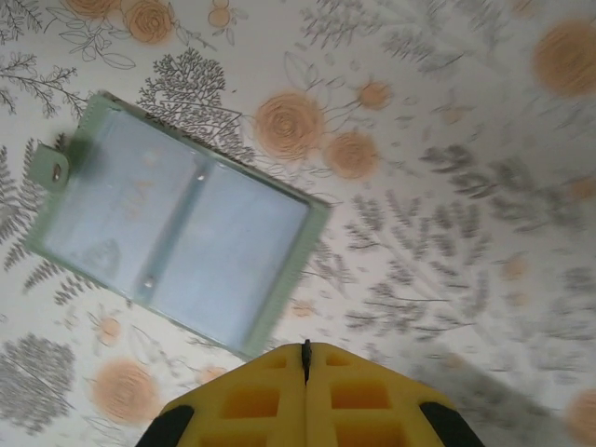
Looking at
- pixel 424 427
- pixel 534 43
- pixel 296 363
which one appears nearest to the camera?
pixel 424 427

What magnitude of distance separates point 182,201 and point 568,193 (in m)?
0.231

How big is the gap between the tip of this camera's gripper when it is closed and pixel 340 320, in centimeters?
13.3

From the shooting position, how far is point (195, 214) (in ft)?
0.703

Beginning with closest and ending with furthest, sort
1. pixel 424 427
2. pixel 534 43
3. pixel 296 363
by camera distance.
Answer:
pixel 424 427
pixel 296 363
pixel 534 43

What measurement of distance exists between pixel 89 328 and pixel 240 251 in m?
0.109

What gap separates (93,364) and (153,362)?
0.038m

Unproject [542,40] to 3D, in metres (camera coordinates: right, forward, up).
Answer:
(0.144, 0.214, 0.109)

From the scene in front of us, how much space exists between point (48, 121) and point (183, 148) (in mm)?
89

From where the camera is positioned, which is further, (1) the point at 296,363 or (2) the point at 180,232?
(2) the point at 180,232

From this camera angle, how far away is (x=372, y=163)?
21.9cm

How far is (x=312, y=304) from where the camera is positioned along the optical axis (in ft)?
0.729

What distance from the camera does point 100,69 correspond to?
220 mm

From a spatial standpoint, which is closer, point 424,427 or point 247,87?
point 424,427

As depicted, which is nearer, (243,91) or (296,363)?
(296,363)

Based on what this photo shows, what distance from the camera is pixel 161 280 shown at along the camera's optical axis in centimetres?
21.6

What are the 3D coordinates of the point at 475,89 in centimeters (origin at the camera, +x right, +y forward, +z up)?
(10.5, 21.6, 8.0)

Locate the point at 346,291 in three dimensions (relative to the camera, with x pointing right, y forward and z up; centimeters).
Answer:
(2.8, 22.2, -4.1)

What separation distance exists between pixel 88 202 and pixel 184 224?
60 millimetres

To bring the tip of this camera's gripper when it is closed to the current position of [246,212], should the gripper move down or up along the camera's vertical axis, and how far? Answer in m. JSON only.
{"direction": "up", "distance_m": 0.042}

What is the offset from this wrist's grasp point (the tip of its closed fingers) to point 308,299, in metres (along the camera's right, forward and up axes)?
(0.004, 0.129, -0.011)

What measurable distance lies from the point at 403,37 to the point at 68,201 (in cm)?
22.4

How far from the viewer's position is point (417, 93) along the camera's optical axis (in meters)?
0.217

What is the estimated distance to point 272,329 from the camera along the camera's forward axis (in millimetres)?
221

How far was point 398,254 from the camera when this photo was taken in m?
0.220

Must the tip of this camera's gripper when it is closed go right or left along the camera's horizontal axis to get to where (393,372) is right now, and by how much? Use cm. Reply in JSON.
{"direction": "right", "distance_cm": 1.8}

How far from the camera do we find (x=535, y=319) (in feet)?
0.721
